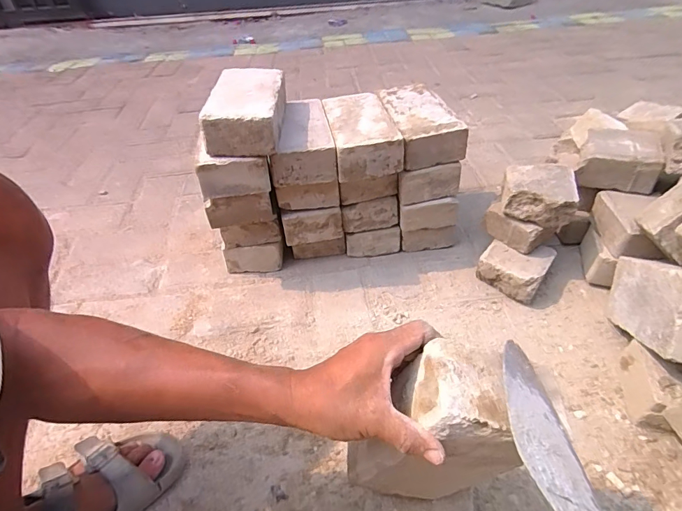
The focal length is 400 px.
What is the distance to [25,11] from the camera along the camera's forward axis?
1917 millimetres

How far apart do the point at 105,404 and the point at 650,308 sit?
628 mm

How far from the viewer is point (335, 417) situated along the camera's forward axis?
287 millimetres

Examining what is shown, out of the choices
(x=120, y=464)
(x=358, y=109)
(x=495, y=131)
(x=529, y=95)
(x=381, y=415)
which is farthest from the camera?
(x=529, y=95)

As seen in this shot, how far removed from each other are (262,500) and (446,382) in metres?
0.34

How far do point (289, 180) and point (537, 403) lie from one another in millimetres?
470

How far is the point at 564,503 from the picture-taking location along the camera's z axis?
8.43 inches

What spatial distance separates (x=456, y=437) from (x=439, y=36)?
1.82 m

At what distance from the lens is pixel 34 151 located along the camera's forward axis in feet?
3.77

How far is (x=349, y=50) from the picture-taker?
1606mm

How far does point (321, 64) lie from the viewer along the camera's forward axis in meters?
1.54

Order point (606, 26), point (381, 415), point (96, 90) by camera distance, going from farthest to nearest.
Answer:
1. point (606, 26)
2. point (96, 90)
3. point (381, 415)

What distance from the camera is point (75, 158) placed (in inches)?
44.36

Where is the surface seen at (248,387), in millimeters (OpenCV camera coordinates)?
(-70, 100, 300)

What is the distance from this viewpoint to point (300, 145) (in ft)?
1.99

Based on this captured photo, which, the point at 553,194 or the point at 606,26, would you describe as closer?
the point at 553,194

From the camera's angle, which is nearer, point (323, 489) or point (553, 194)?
point (323, 489)

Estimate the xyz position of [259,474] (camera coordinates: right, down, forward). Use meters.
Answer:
(-0.106, 0.285, 0.515)

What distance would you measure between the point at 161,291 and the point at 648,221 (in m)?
0.80

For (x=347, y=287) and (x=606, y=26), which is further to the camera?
(x=606, y=26)

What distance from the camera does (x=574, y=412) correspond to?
0.54 meters

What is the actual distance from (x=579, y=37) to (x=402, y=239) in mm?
1390

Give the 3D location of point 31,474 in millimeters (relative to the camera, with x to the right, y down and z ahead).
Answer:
(-408, 289, 523)
